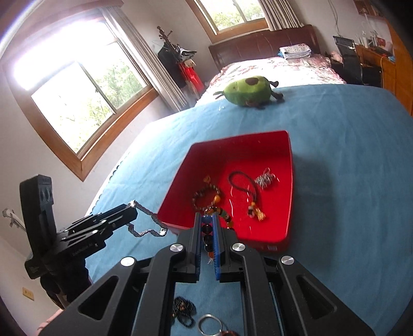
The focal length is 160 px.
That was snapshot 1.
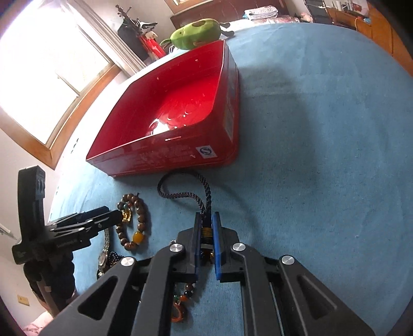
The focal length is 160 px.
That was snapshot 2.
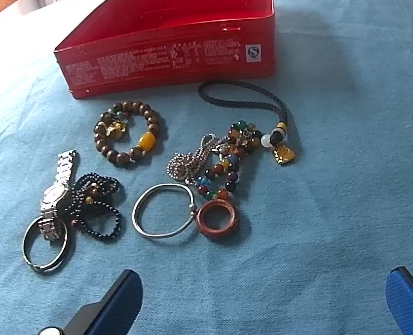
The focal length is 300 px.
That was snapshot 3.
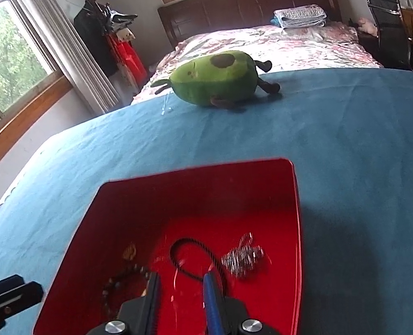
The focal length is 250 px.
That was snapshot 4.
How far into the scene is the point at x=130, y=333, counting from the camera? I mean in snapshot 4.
about 6.6 cm
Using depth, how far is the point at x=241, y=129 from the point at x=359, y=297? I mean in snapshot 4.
about 32.2 cm
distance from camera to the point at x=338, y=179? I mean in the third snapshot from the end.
about 11.1 cm
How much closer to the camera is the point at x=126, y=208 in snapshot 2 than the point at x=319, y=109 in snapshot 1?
15.9 cm
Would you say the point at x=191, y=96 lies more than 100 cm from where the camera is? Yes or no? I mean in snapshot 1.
yes
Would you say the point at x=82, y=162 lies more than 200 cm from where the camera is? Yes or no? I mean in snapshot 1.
no
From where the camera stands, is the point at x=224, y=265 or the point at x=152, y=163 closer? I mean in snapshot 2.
the point at x=224, y=265
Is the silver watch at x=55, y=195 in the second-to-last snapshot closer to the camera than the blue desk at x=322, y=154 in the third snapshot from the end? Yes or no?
no
